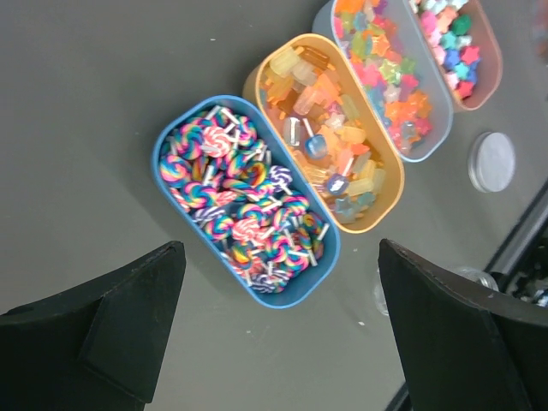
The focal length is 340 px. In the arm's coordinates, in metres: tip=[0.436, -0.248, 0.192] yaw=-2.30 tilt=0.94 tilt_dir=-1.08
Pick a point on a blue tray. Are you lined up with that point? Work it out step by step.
Blue tray: pixel (301, 286)
Spot straight below the gripper: (208, 226)
Offset right in the picture ≈ 0.087 m
Offset up in the picture ≈ -0.060 m
Picture right, in the arm's axes = (cos(yaw), sin(yaw)) = (cos(-2.30), sin(-2.30)) = (-0.666, -0.746)
Picture up, in the arm's axes = (-sin(yaw), cos(yaw)) = (0.746, -0.666)
Move = offset right · picture right + offset up · picture up = 0.087 · (-0.666, -0.746) + (-0.060) · (0.746, -0.666) = (-0.103, -0.025) m
New position = tip + move = (0.436, -0.248) + (-0.103, -0.025) = (0.333, -0.273) m
Distance to move = √((-0.103)² + (-0.025)²) = 0.106 m
Lined up (within 0.02 m)? 0.106 ≥ 0.02, so no
